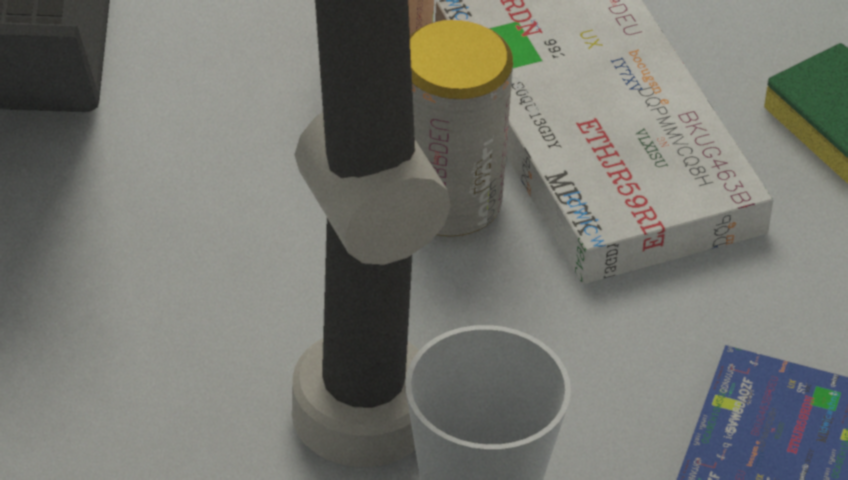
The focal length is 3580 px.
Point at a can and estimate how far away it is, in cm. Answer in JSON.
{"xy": [463, 116], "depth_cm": 206.3}
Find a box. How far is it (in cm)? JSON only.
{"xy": [616, 136], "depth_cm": 216.2}
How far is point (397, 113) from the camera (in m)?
1.838
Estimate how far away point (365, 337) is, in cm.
195.5
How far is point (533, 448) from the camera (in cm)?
191.6
